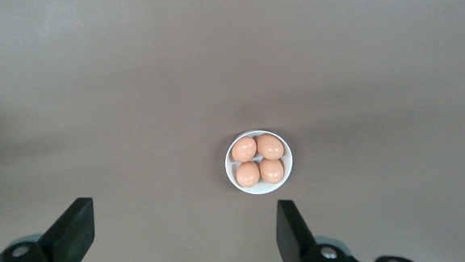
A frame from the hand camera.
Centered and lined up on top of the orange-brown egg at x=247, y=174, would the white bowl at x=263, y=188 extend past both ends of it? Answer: yes
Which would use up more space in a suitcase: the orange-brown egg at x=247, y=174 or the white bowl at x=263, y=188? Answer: the white bowl
